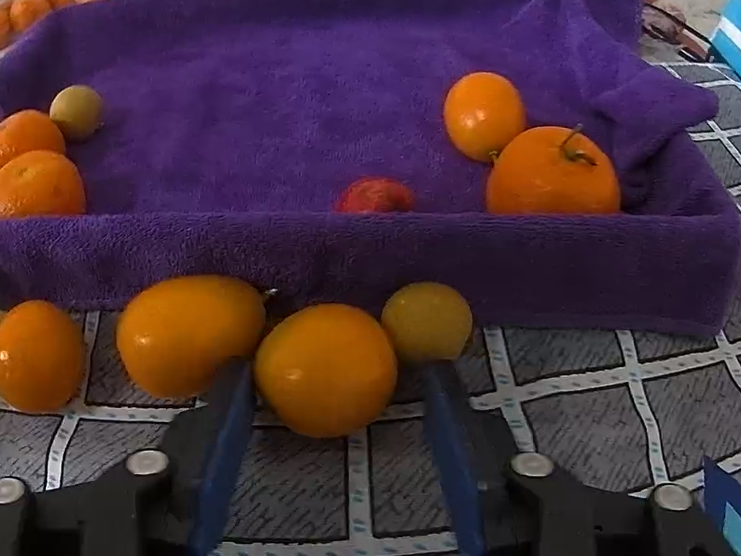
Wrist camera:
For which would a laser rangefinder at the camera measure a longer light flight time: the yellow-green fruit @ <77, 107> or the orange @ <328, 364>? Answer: the yellow-green fruit
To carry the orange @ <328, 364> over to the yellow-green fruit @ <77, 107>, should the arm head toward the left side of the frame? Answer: yes
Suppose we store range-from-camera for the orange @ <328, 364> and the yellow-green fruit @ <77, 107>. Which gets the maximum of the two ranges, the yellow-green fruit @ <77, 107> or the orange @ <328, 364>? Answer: the yellow-green fruit
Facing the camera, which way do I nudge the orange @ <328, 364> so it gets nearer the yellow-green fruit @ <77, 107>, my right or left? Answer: right
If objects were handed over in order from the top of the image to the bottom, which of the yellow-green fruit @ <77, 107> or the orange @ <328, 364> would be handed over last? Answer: the orange
